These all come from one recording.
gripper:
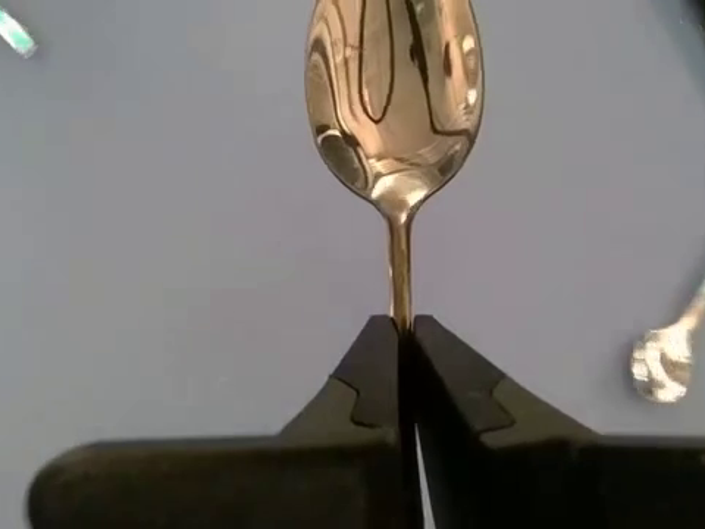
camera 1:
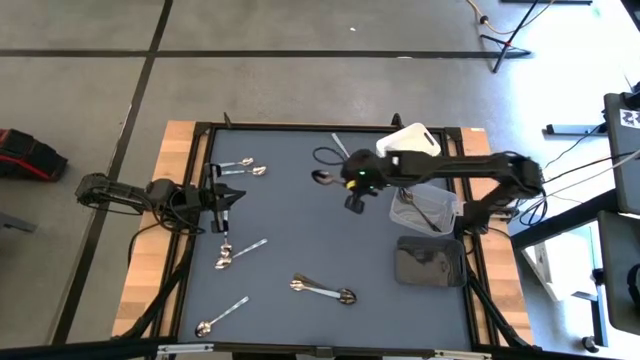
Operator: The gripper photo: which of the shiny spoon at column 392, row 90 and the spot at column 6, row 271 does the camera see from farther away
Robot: The spot at column 6, row 271.
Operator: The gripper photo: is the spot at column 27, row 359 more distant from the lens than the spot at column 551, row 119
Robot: No.
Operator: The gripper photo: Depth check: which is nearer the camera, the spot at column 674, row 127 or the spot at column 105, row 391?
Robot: The spot at column 105, row 391.
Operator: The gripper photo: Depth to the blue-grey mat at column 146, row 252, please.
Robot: Approx. 10.3 inches.
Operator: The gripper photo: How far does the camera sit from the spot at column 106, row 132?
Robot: Approx. 11.0 inches.
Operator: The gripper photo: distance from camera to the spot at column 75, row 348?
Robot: Approx. 9.8 inches.
